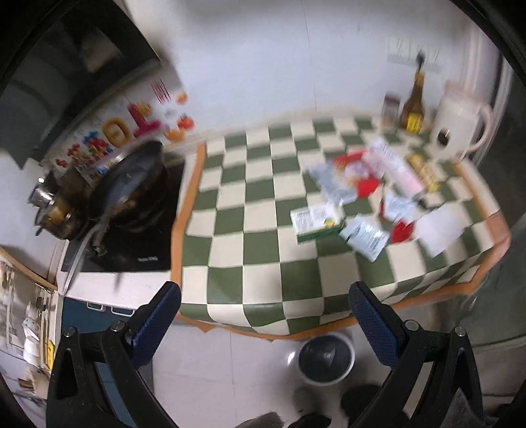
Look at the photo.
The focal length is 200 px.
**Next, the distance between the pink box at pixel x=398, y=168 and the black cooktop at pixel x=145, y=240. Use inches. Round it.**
The distance is about 28 in.

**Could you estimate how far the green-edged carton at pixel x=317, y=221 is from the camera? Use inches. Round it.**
It's about 16 in away.

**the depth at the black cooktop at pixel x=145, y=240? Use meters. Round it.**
Roughly 0.47 m from the viewpoint.

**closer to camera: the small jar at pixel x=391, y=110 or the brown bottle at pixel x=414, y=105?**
The brown bottle, by the look of it.

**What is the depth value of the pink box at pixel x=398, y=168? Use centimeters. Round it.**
About 44 cm from the camera.

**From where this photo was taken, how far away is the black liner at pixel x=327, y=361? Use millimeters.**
Looks like 766 mm.

